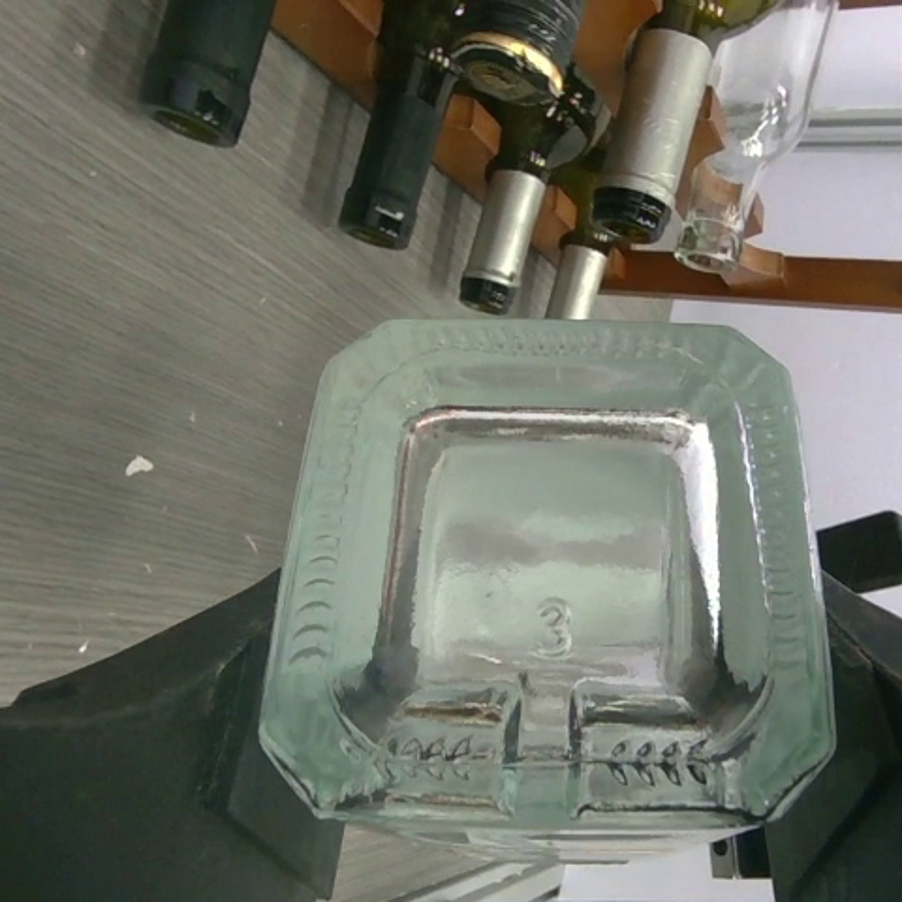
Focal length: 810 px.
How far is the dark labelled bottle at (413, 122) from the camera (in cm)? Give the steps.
True size ≈ 2.8 cm
Edges: (371, 113), (441, 128)
Size in pixels = sqrt((441 - 371)^2 + (128 - 113)^2) = 72 px
Depth = focal length * true size / size in pixels = 810 * 2.8 / 72 = 31.5 cm
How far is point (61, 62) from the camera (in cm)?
23.7
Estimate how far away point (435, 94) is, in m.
0.330
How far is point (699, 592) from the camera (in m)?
0.090
